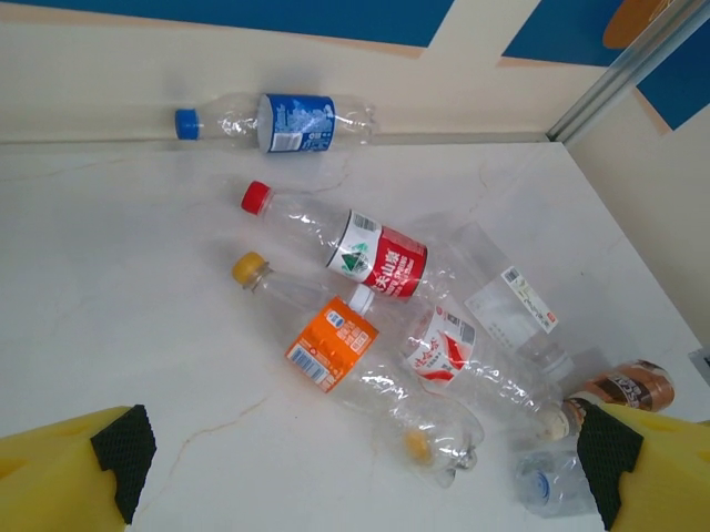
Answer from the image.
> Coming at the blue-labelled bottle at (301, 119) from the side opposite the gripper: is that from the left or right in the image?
Left.
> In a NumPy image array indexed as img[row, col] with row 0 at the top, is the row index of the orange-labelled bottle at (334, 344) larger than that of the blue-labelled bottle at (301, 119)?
Yes.
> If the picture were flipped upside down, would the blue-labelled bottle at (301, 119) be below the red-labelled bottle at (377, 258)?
Yes.
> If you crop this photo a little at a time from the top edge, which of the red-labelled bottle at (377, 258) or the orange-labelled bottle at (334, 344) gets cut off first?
The red-labelled bottle.
